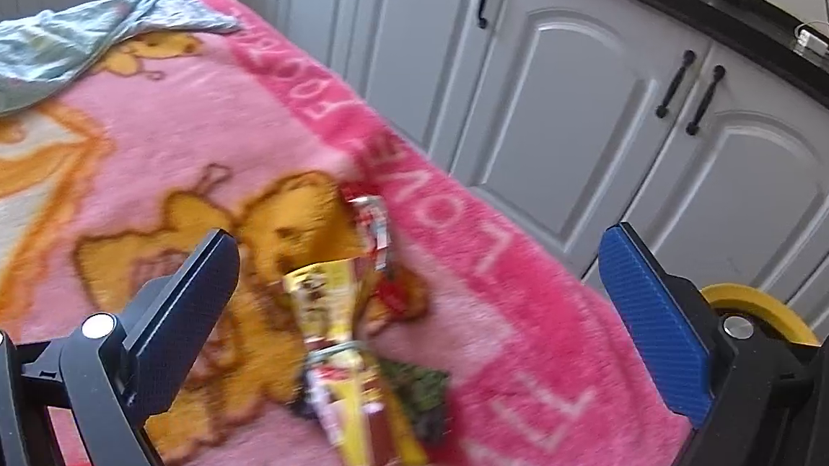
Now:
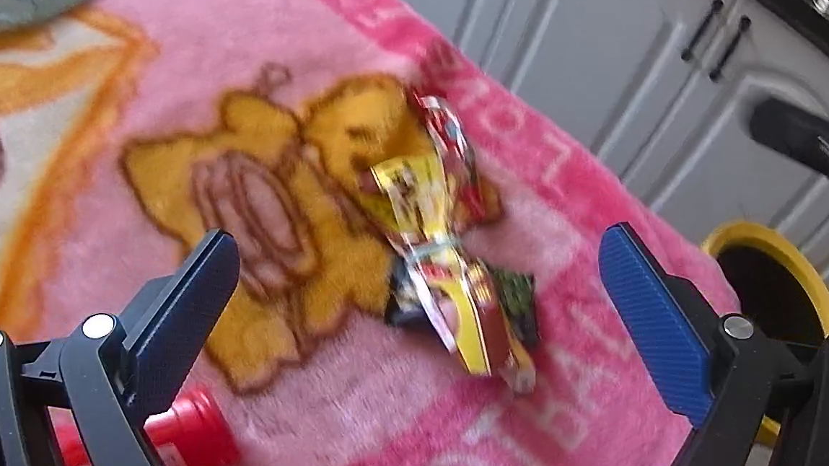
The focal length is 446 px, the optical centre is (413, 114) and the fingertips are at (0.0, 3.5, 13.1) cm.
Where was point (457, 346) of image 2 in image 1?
[342, 445]
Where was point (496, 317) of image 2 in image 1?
[382, 420]
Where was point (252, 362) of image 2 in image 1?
[174, 439]
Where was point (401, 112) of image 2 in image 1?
[331, 210]
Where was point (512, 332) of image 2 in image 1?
[408, 431]
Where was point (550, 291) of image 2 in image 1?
[469, 385]
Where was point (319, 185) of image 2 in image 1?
[246, 284]
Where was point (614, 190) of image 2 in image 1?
[553, 276]
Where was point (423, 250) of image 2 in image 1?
[324, 353]
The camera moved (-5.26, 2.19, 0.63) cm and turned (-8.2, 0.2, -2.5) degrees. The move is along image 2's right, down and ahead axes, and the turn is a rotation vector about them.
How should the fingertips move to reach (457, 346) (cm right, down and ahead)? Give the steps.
Match in image 1: (342, 445)
Lens distortion: too large to triangulate
Estimated depth ≈ 15.6 cm
Right of the camera ≈ 1.7 cm
Down from the camera ≈ 9.1 cm
Offset = (right, down, depth) - fingertips = (1.7, 9.1, 15.6) - (0.0, 3.5, 13.1) = (1.7, 5.6, 2.5) cm
Is that point where the fingertips would close? no
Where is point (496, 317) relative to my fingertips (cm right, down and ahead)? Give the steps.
Match in image 1: (382, 420)
Lens distortion: too large to triangulate
Estimated depth ≈ 16.6 cm
Right of the camera ≈ 3.4 cm
Down from the camera ≈ 8.3 cm
Offset = (right, down, depth) - fingertips = (3.4, 8.3, 16.6) - (0.0, 3.5, 13.1) = (3.4, 4.8, 3.5) cm
Is that point where the fingertips would close? no
